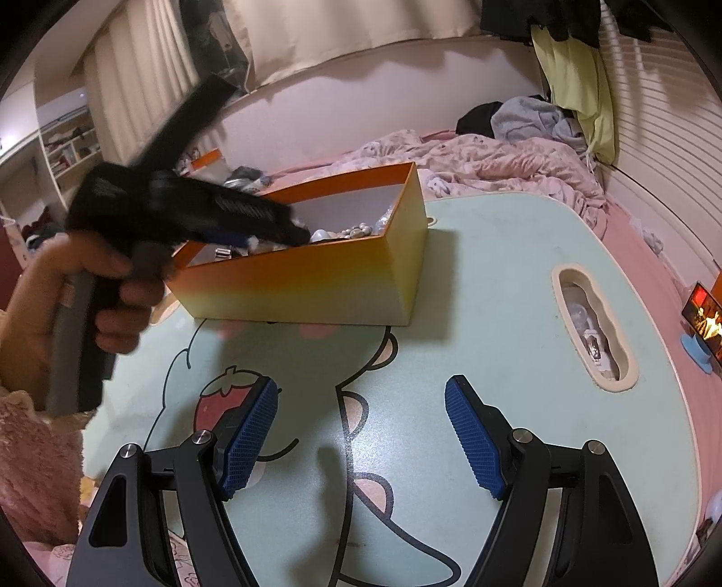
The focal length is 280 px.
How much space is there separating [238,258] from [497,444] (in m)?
0.18

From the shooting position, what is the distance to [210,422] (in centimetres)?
16.7

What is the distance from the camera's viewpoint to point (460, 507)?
0.10m

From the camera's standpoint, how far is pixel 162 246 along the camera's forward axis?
0.14 meters

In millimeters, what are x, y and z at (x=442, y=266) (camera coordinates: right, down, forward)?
(68, -35, 226)

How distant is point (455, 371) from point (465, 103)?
4.488 feet

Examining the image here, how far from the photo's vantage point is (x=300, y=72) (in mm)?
1002

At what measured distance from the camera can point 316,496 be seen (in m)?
0.12

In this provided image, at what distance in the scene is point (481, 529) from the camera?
3.48 inches

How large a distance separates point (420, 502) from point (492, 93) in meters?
1.47

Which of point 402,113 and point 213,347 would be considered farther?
point 402,113

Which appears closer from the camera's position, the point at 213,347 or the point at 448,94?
the point at 213,347

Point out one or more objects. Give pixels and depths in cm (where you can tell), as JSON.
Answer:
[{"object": "table", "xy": [497, 271], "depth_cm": 20.5}, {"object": "lit screen", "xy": [704, 316]}]

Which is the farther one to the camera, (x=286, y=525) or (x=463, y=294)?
(x=463, y=294)

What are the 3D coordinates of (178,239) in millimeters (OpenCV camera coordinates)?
(-98, -37, 123)

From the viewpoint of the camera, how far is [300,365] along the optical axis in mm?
190

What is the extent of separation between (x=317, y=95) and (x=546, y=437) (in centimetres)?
152.8

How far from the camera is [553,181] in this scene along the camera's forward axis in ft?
1.95
